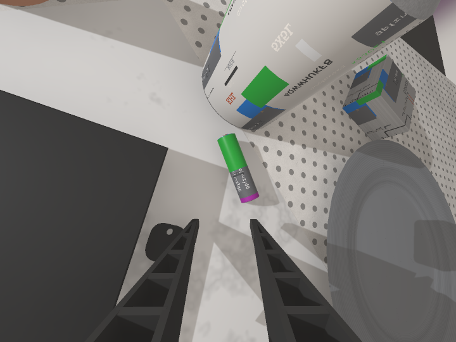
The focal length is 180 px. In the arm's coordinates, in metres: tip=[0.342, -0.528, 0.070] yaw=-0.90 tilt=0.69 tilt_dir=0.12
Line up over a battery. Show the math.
Battery: pixel (238, 168)
Where the gripper would land if it went straight down: (217, 221)
Error right in the picture ≈ 0.010 m
Error up in the picture ≈ 0.037 m
Picture right, in the arm's axes = (cos(yaw), sin(yaw)) = (cos(-0.90), sin(-0.90)) = (0.622, -0.783)
Picture up, in the arm's axes = (-sin(yaw), cos(yaw)) = (0.783, 0.622)
Move = error right × picture right + error up × picture up = 0.010 × (0.622, -0.783) + 0.037 × (0.783, 0.622) = (0.035, 0.015) m
New position = tip + move = (0.342, -0.528) + (0.035, 0.015) = (0.377, -0.513) m
Distance to move = √(0.035² + 0.015²) = 0.038 m
Already lined up (within 0.02 m)? 0.038 ≥ 0.02, so no
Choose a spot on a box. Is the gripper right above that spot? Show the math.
Box: pixel (380, 100)
Where the gripper would land if it went straight down: (217, 221)
Error right in the picture ≈ 0.166 m
Error up in the picture ≈ 0.118 m
Picture right, in the arm's axes = (cos(yaw), sin(yaw)) = (cos(-0.90), sin(-0.90)) = (0.622, -0.783)
Picture up, in the arm's axes = (-sin(yaw), cos(yaw)) = (0.783, 0.622)
Move = error right × picture right + error up × picture up = 0.166 × (0.622, -0.783) + 0.118 × (0.783, 0.622) = (0.196, -0.057) m
New position = tip + move = (0.342, -0.528) + (0.196, -0.057) = (0.538, -0.585) m
Distance to move = √(0.196² + (-0.057)²) = 0.204 m
Lined up (within 0.02 m)? 0.204 ≥ 0.02, so no
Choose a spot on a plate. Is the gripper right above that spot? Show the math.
Plate: pixel (392, 248)
Where the gripper would land if it went straight down: (217, 221)
Error right in the picture ≈ 0.203 m
Error up in the picture ≈ -0.035 m
Picture right, in the arm's axes = (cos(yaw), sin(yaw)) = (cos(-0.90), sin(-0.90)) = (0.622, -0.783)
Picture up, in the arm's axes = (-sin(yaw), cos(yaw)) = (0.783, 0.622)
Move = error right × picture right + error up × picture up = 0.203 × (0.622, -0.783) + (-0.035) × (0.783, 0.622) = (0.099, -0.181) m
New position = tip + move = (0.342, -0.528) + (0.099, -0.181) = (0.441, -0.709) m
Distance to move = √(0.099² + (-0.181)²) = 0.206 m
Lined up (within 0.02 m)? 0.206 ≥ 0.02, so no
